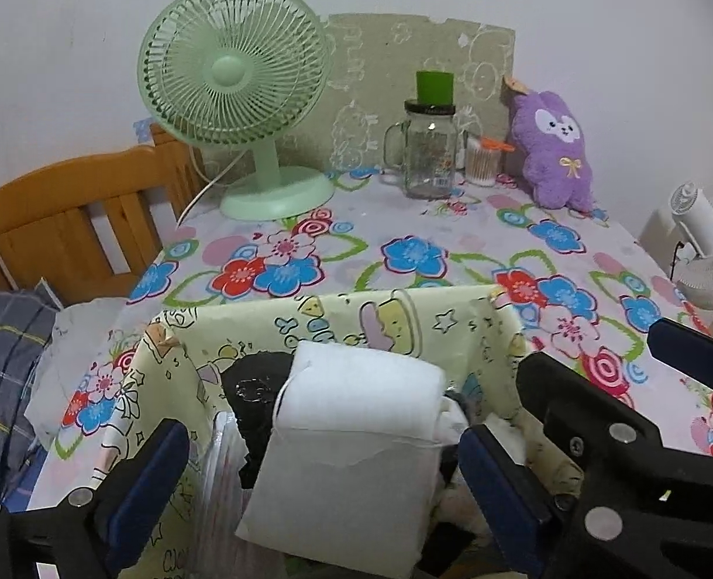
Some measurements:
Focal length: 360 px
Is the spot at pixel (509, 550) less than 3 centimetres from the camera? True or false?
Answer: false
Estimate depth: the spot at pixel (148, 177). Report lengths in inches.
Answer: Depth: 22 inches.
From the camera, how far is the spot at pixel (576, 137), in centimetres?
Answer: 48 centimetres, roughly.
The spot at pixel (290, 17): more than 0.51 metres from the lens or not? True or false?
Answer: false
